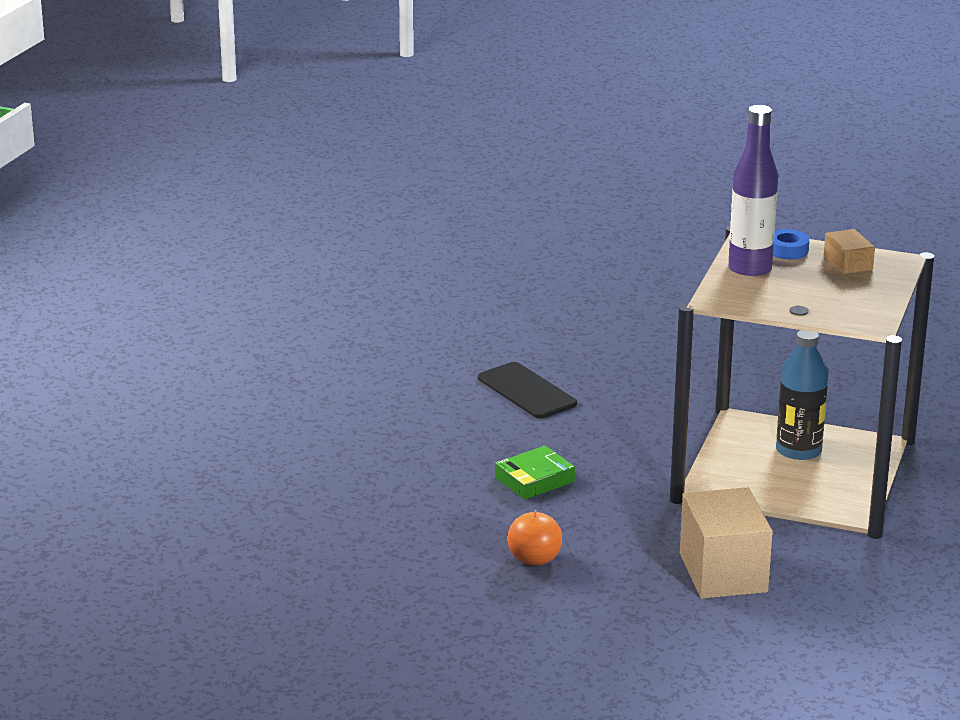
Camera distance of the block near (849, 251)?
Options: 1.90 metres | 3.13 metres | 5.15 metres
3.13 metres
Camera distance of the phone near (527, 390)?
Options: 0.73 metres | 3.45 metres | 1.58 metres | 0.33 metres
3.45 metres
Camera distance of the box near (534, 472)?
Options: 3.20 metres | 6.92 metres | 4.71 metres | 10.17 metres
3.20 metres
Camera distance of pixel (805, 226)?
Options: 2.52 metres | 10.02 metres | 4.00 metres | 6.33 metres
4.00 metres
Camera distance of pixel (132, 10)?
Options: 4.98 metres | 2.80 metres
4.98 metres
